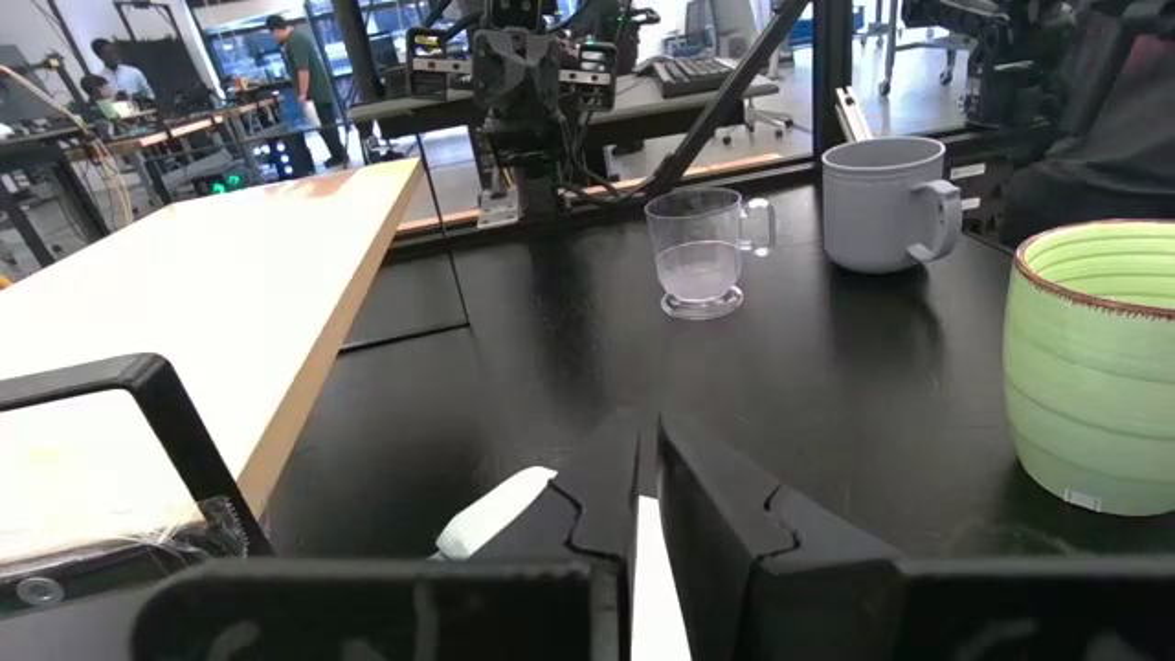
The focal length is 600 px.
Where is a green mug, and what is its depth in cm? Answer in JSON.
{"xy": [1067, 432], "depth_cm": 23.4}
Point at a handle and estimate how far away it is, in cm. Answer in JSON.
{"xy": [948, 228], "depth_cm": 41.4}
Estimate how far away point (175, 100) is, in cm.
400.3
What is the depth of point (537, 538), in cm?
6.1
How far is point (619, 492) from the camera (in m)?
0.072
